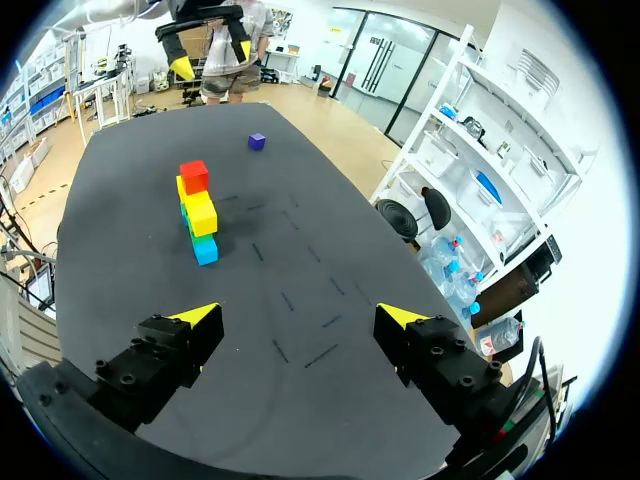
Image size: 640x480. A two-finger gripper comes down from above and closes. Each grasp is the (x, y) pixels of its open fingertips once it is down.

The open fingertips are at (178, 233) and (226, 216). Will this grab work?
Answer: Yes

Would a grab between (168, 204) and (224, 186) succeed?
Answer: Yes

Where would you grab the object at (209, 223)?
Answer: [[177, 202], [217, 189]]

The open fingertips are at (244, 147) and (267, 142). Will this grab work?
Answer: Yes

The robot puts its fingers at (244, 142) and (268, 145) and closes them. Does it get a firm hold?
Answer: Yes

